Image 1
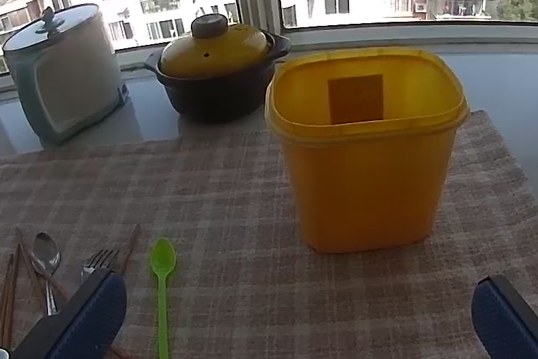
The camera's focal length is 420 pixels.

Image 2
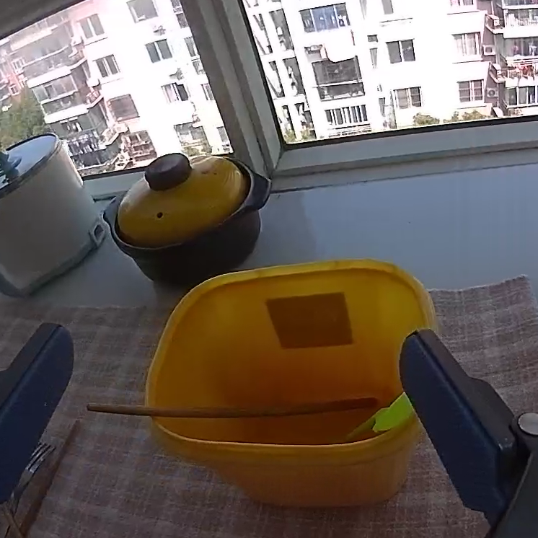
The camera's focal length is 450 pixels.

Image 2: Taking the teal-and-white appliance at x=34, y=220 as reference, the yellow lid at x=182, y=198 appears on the right side in the photo.
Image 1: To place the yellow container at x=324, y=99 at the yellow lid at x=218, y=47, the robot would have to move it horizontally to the left in the image.
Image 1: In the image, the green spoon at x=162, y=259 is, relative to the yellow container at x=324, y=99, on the left.
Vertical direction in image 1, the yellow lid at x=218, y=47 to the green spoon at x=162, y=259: down.
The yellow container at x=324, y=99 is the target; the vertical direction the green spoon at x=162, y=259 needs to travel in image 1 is up.
